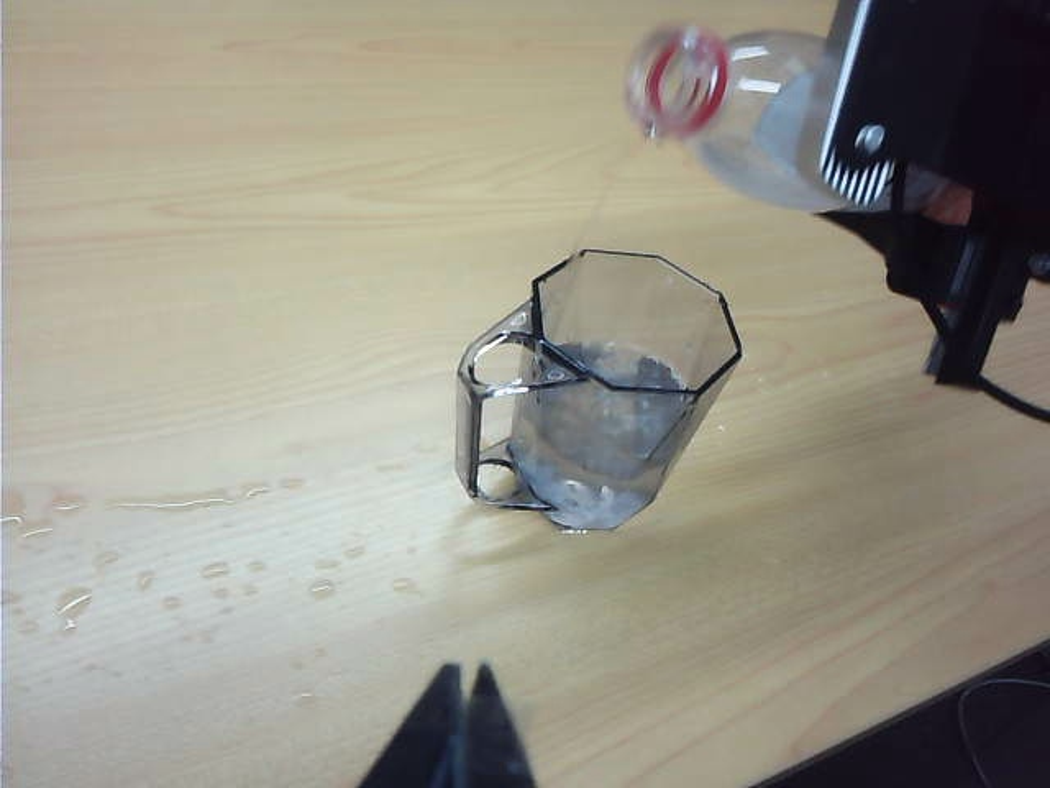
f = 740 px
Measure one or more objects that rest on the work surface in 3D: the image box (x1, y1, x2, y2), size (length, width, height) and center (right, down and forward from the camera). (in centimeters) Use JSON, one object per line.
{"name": "clear plastic mug", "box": [456, 250, 742, 530], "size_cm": [10.0, 7.4, 10.3], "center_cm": [2.2, 0.4, 31.3]}

